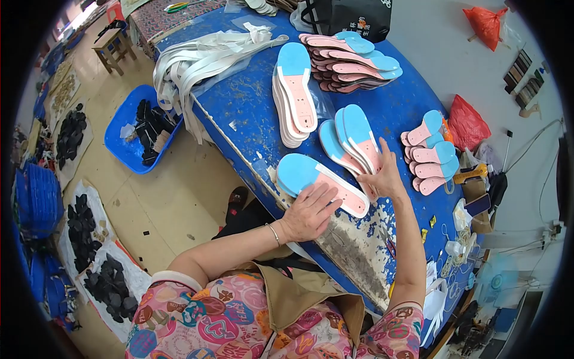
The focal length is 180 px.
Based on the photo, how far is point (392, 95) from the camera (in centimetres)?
55.8

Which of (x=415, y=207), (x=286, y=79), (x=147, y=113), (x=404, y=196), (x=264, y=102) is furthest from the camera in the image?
(x=147, y=113)

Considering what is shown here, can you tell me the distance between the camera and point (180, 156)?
1000mm

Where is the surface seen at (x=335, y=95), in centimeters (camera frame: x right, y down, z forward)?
(13.5, -25.3, 49.9)

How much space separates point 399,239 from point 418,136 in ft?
1.241

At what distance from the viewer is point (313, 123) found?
14.69 inches

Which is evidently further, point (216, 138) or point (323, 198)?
point (216, 138)

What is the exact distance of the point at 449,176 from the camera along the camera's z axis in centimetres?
48.8

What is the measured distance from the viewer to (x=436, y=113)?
51.2 centimetres

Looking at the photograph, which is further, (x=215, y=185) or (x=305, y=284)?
(x=215, y=185)

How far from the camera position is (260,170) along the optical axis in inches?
16.29

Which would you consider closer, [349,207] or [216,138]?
[349,207]

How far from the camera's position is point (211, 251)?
0.956 feet

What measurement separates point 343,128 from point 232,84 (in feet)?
1.046

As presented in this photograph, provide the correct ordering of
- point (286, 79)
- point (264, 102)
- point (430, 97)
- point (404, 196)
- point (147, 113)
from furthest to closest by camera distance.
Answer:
point (147, 113)
point (430, 97)
point (264, 102)
point (286, 79)
point (404, 196)

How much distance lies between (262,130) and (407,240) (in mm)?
414

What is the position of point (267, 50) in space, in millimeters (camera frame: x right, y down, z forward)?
(-75, -414, 483)

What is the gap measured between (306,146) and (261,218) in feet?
1.991

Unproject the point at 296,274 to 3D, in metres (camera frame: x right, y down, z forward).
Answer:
(0.018, 0.293, 0.513)

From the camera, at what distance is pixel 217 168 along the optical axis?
3.440 feet

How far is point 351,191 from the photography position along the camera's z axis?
0.408 m

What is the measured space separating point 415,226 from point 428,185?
0.850 ft

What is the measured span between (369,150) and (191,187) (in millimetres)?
995
